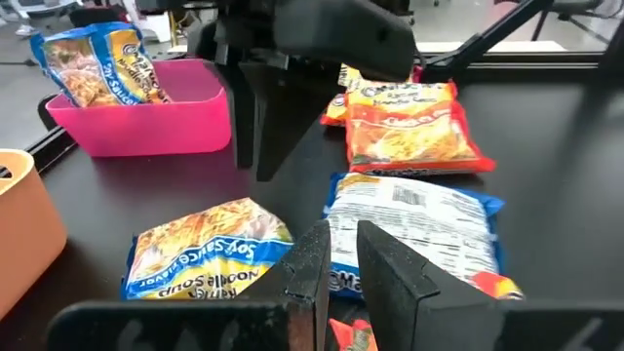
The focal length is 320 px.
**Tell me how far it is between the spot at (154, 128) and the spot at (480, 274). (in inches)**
From the spot at (154, 128) to the spot at (480, 274) it is 12.9 in.

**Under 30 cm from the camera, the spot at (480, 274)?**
yes

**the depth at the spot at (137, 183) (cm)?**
The spot at (137, 183) appears at a camera distance of 32.6 cm.

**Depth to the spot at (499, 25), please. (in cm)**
From where the picture was taken, the spot at (499, 25) is about 42.8 cm away.

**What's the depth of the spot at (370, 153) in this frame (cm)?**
The estimated depth of the spot at (370, 153) from the camera is 30.1 cm.

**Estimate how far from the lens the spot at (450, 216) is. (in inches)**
Relative to the camera, the spot at (450, 216) sits at a depth of 9.4 in.

